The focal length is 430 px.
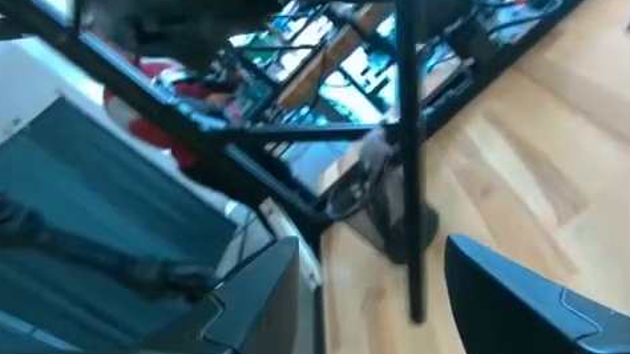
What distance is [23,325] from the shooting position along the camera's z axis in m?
2.250

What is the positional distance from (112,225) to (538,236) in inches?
121.21

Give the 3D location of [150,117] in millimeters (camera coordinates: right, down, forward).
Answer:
(-220, -80, 596)

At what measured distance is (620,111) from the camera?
0.380 m

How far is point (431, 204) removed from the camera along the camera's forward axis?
0.519m

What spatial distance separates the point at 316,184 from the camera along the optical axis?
824 mm

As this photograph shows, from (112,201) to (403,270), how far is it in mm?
3035

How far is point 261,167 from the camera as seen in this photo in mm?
657

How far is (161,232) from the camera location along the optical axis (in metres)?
3.235

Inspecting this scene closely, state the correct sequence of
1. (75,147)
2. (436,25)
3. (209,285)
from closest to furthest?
(436,25)
(209,285)
(75,147)

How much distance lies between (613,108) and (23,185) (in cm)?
314.8

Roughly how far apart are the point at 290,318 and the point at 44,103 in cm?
370.3

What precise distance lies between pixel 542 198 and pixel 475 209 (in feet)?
0.256

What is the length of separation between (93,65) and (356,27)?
1.135m

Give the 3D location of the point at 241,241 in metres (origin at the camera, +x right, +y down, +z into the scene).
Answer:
(-0.589, 0.522, 3.536)

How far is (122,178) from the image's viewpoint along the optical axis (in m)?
3.265

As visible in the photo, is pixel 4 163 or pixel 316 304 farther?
pixel 4 163

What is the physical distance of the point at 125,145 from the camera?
3.453 meters

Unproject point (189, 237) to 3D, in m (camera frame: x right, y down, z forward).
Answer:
(-0.954, 0.464, 3.360)

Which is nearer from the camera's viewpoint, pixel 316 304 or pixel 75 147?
pixel 316 304

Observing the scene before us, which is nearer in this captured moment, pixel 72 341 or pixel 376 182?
pixel 376 182

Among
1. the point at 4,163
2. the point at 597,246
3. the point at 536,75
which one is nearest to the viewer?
the point at 597,246

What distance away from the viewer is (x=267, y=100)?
1800 mm
